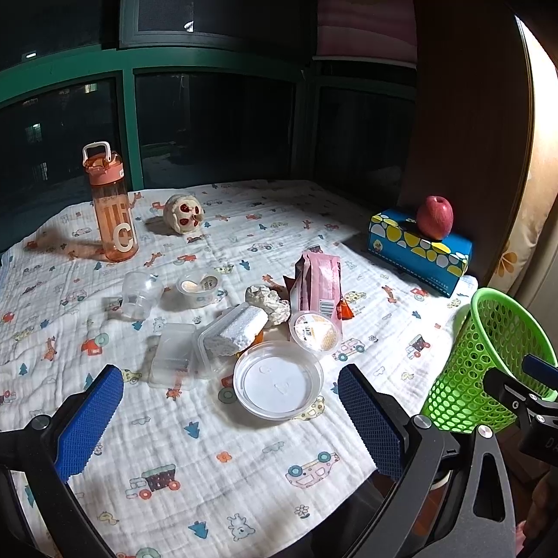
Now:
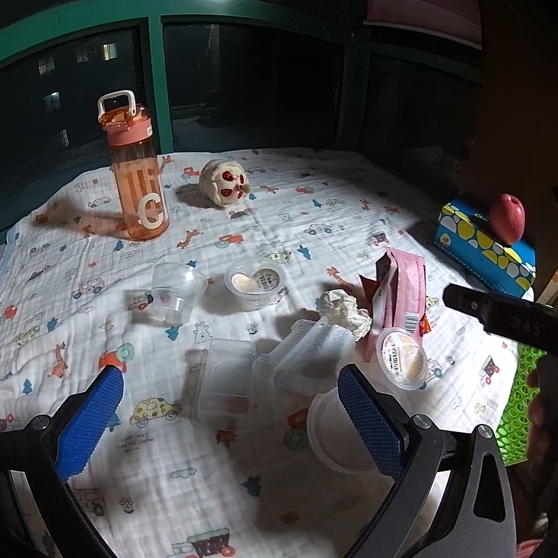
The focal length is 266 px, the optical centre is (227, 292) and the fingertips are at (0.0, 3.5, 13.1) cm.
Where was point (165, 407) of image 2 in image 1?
[129, 375]
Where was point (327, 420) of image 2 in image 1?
[250, 380]
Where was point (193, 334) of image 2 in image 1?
[152, 325]
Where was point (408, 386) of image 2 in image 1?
[323, 354]
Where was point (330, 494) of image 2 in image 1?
[259, 439]
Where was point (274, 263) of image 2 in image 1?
[218, 273]
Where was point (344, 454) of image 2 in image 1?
[268, 406]
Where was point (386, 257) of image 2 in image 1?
[302, 259]
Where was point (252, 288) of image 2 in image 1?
[197, 290]
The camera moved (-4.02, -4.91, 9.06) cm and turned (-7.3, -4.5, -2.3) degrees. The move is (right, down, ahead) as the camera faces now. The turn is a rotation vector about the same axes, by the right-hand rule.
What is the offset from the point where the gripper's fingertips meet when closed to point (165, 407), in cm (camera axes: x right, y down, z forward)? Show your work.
In image 1: (129, 375)
Lens distortion: significant, but it mostly cancels in the depth
Without the rotation = (129, 375) rotated by (7.3, 4.5, 2.3) degrees = (152, 334)
Disparity in y = 334 - 407 = -73 px
Pixels from centre = 334 - 292 = 42 px
Depth = (focal length * move down - pixels from centre * move ahead) / disparity = (266 * (-4.91) - 42 * 9.06) / (-73) = (-1306.06 - 380.52) / (-73) = -1686.58 / (-73) = 23.1 cm
Right of the camera ≈ -6.0 cm
Down from the camera ≈ 11.0 cm
Offset = (right, down, depth) - fingertips = (-6.0, 11.0, 23.1) - (0.0, 3.5, 13.1) = (-6.0, 7.5, 10.0) cm
Between the fingers? no
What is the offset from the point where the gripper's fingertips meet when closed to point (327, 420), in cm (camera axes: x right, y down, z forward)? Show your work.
In image 1: (250, 380)
Lens distortion: too large to triangulate
Depth by eye ≈ 19.7 cm
Right of the camera ≈ 8.5 cm
Down from the camera ≈ 10.9 cm
Offset = (right, down, depth) - fingertips = (8.5, 10.9, 19.7) - (0.0, 3.5, 13.1) = (8.5, 7.4, 6.6) cm
Between the fingers? no
